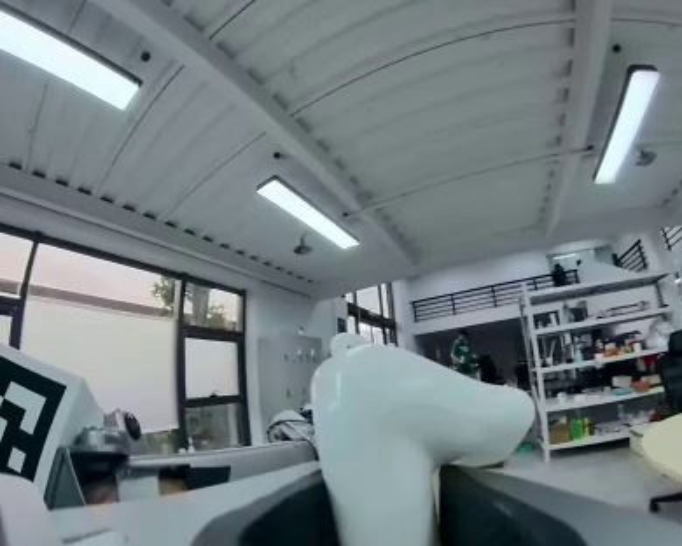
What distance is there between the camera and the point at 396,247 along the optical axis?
3261 mm

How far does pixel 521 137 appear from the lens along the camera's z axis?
1.858m

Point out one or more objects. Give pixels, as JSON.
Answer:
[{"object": "white spray bottle", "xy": [394, 466]}]

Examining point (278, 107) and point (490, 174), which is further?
point (490, 174)

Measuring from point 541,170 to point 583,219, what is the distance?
1.390 metres

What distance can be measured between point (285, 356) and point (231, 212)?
1781 millimetres

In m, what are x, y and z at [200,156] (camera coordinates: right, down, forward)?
(-1.121, -0.949, 2.065)

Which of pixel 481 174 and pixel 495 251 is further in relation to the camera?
pixel 495 251

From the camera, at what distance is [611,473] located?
111.3cm

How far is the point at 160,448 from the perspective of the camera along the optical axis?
228.0 centimetres

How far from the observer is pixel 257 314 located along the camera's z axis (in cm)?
377.5

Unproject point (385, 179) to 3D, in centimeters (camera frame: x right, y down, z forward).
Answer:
(38.8, -87.5, 245.5)

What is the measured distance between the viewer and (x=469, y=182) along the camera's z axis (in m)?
2.449

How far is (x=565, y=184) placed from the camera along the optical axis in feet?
6.561

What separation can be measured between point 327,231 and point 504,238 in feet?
7.969

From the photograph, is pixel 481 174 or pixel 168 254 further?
pixel 168 254

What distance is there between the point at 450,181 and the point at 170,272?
320.0 cm

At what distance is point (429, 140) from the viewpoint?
2.022 metres
